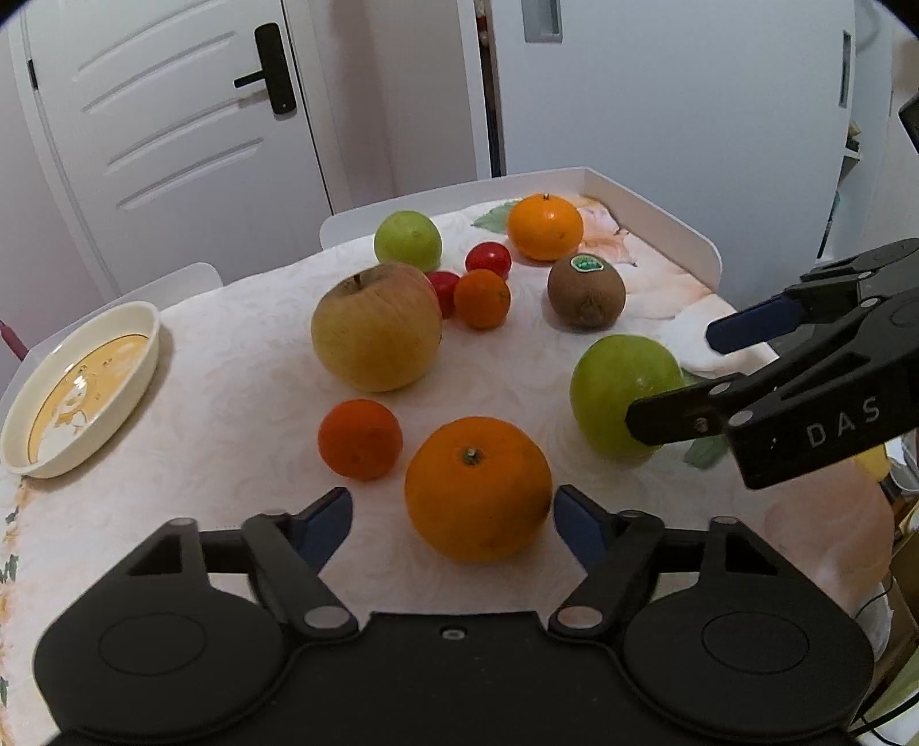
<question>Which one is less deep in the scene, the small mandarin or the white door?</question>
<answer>The small mandarin</answer>
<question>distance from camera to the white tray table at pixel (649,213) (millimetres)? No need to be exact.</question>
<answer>Roughly 310 mm</answer>
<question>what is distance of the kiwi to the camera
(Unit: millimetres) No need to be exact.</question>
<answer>Roughly 239 mm</answer>
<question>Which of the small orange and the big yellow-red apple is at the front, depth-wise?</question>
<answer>The big yellow-red apple</answer>
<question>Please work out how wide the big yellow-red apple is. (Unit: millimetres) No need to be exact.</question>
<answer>Roughly 68 mm</answer>
